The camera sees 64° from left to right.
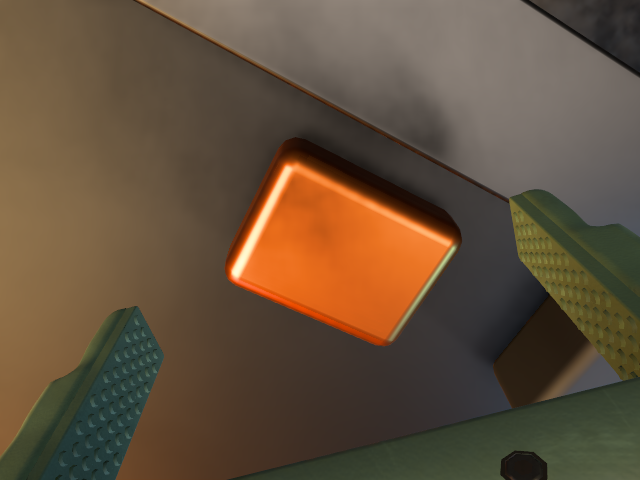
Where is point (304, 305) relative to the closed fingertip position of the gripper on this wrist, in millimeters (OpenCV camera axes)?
(-8, 15, 59)

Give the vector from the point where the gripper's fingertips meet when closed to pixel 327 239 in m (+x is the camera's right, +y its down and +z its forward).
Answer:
(0.001, -0.012, 0.047)

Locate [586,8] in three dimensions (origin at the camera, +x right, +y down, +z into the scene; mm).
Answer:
(511, -444, 989)

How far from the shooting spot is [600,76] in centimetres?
17.6

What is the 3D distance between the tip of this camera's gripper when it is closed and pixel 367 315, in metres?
0.067

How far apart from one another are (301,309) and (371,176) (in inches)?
2.41

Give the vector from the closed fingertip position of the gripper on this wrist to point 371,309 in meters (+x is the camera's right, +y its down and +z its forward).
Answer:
(0.019, 0.017, 0.060)

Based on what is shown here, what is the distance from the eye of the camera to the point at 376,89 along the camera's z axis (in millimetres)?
176

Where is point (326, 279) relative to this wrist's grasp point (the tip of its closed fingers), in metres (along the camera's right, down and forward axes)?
(0.001, 0.004, 0.054)

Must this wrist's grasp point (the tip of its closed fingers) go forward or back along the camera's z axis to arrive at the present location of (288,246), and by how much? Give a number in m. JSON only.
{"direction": "forward", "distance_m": 0.047}

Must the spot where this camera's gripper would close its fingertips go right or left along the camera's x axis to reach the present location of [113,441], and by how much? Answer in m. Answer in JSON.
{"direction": "left", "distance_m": 0.051}

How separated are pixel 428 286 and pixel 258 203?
0.076 metres

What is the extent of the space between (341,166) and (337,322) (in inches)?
2.58

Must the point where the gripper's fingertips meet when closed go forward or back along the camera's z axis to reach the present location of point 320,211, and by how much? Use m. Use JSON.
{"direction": "forward", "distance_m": 0.042}

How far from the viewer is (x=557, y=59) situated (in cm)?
17.3

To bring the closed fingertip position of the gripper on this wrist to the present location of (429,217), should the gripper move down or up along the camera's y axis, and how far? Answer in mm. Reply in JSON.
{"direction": "up", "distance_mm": 21}

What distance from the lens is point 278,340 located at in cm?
25.4

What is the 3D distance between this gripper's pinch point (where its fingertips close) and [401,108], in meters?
0.069

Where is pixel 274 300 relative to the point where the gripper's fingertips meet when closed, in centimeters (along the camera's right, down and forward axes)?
(-2.0, 1.3, 6.0)

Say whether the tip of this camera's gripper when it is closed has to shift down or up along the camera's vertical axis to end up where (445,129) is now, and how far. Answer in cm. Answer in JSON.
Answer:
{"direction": "up", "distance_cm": 5.1}
